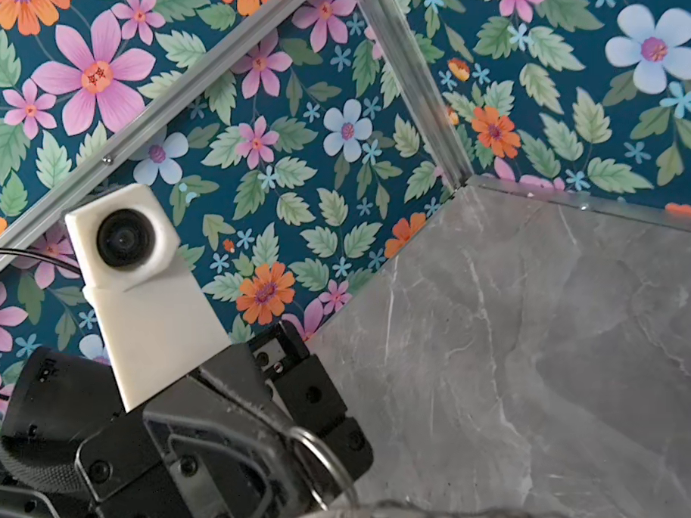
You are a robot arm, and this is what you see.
1. In terms of distance to the camera, which is greater: the surface at <154, 122> or the surface at <456, 446>?
The surface at <154, 122>.
2. How much distance separates the camera from the surface at <619, 2>, in cm?
54 cm.
3. Which one is less deep in the scene, the surface at <189, 399> or the surface at <546, 248>?
The surface at <189, 399>.
4. Range to the surface at <642, 227>, in cm?
64 cm.
5. What is the direct line distance between the surface at <154, 122> and the surface at <619, 2>, in cm?
52 cm.
